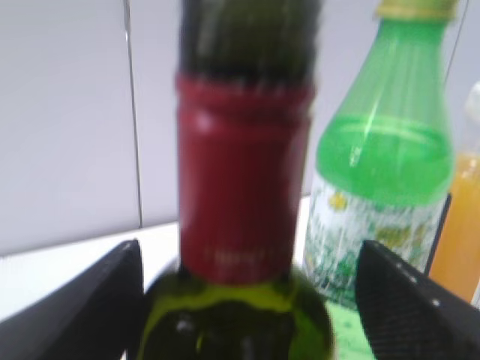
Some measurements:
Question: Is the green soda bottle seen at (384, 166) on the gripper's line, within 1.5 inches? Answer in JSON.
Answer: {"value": false}

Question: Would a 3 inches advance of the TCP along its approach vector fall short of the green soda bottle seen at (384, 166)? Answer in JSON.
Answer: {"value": false}

